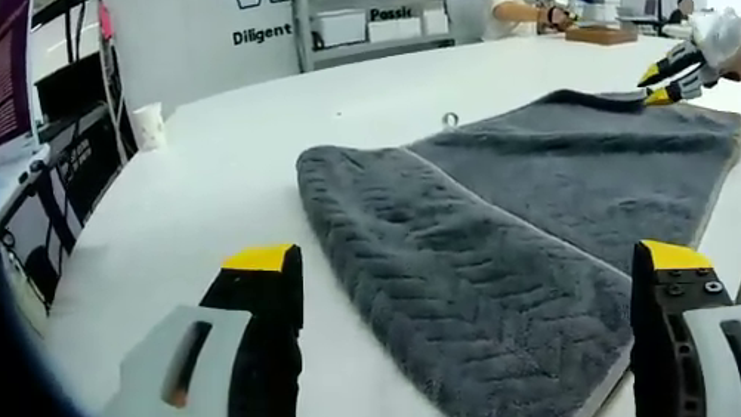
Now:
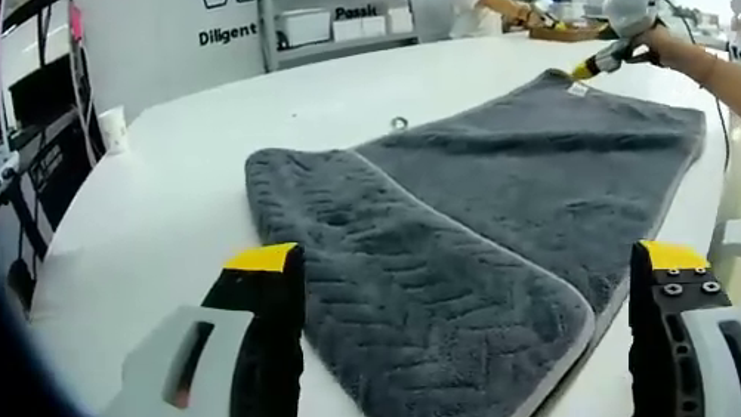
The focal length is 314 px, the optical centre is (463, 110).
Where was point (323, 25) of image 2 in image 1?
[358, 26]
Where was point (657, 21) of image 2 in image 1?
moved
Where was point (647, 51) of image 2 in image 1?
moved
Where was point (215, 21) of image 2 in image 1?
[248, 21]
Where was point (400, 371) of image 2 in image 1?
[474, 364]
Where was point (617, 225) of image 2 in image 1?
[666, 223]
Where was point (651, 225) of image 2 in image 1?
[697, 224]
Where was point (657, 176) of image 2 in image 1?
[700, 177]
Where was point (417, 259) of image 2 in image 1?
[483, 255]
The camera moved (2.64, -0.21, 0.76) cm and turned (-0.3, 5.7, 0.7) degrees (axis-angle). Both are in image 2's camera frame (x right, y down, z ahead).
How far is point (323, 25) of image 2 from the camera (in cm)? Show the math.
Match in image 1: (358, 26)
Lens distortion: too large to triangulate
Estimated depth ≈ 222.2 cm
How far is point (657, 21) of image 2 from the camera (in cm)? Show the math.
Match in image 1: it moved, so can't triangulate
Estimated depth ≈ 40.4 cm
